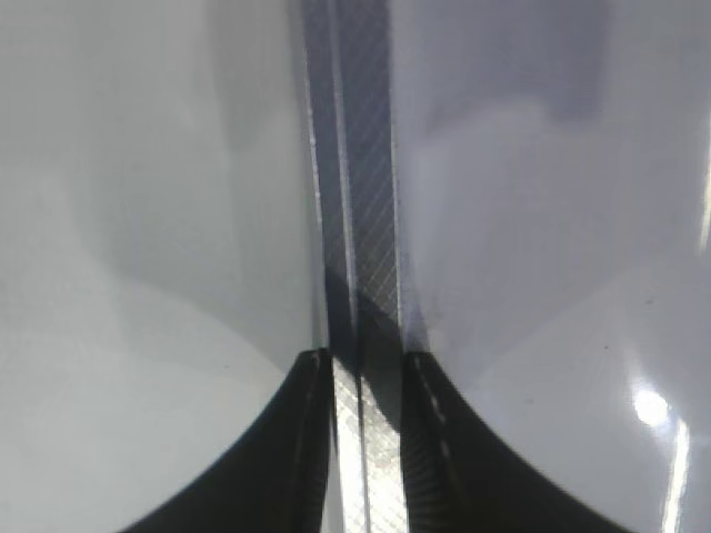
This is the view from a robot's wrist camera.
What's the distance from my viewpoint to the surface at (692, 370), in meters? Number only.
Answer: 0.138
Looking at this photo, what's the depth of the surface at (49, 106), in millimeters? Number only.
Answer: 104
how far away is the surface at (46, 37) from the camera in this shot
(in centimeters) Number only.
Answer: 10.1
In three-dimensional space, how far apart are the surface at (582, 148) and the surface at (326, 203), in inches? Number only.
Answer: 2.2
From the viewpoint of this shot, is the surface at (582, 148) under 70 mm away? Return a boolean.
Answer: False
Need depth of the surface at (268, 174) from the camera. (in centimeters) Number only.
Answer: 11.4
